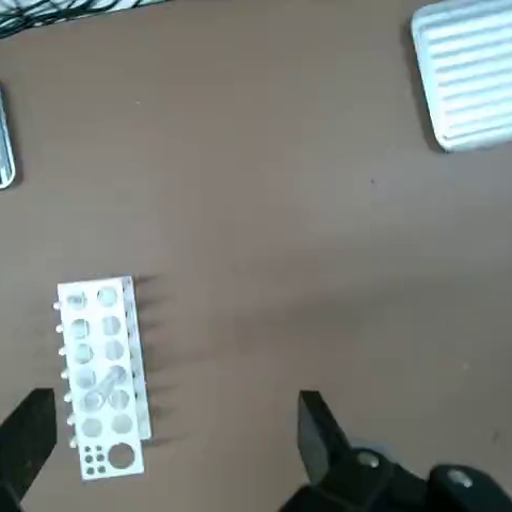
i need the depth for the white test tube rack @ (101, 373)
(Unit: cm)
46.5 cm
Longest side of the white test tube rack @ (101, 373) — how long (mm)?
225 mm
